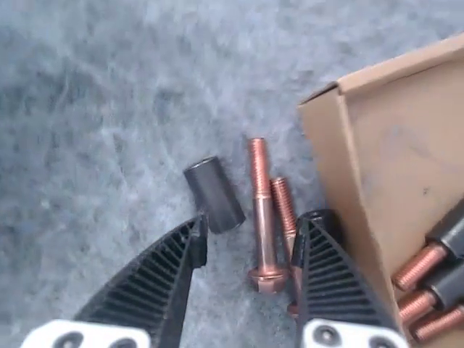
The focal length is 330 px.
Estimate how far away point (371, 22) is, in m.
0.192
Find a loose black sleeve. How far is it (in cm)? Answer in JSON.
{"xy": [214, 194], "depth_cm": 15.2}
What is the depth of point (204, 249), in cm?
11.8
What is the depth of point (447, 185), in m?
0.193
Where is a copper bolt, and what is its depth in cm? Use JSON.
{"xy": [260, 217], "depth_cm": 16.3}
